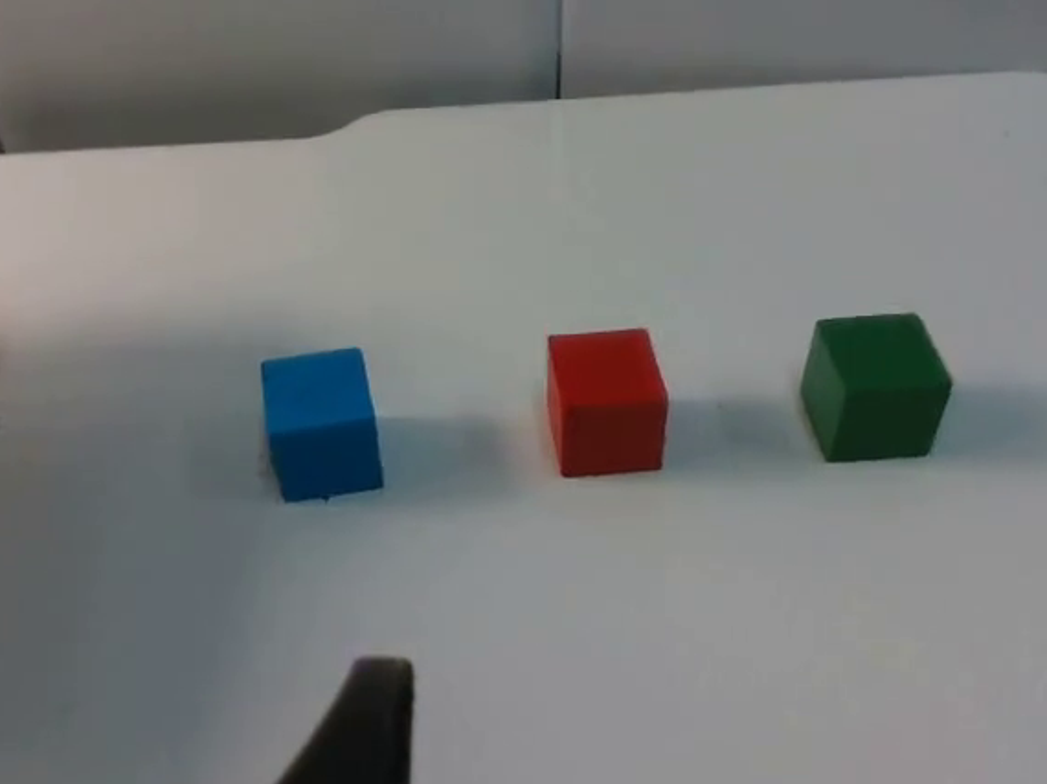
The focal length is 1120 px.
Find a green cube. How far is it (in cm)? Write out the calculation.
Pixel: (873, 388)
Edges: (871, 317), (880, 460)
Apparent size = √((880 - 871)² + (460 - 317)²) = 143 px
Actual size ≈ 6.9 cm
Distance = focal length × actual size / apparent size = 1120 × 6.9 / 143 = 54.0 cm
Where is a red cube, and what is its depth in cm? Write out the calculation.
Pixel: (608, 403)
Edges: (602, 333), (613, 474)
Apparent size = √((613 - 602)² + (474 - 333)²) = 141 px
Actual size ≈ 6.8 cm
Distance = focal length × actual size / apparent size = 1120 × 6.8 / 141 = 54.0 cm
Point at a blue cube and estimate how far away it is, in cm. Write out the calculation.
Pixel: (320, 425)
Edges: (310, 355), (330, 497)
Apparent size = √((330 - 310)² + (497 - 355)²) = 143 px
Actual size ≈ 6.9 cm
Distance = focal length × actual size / apparent size = 1120 × 6.9 / 143 = 54.0 cm
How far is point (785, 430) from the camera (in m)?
0.558
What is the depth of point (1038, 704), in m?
0.450
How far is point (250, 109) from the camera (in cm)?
83.5
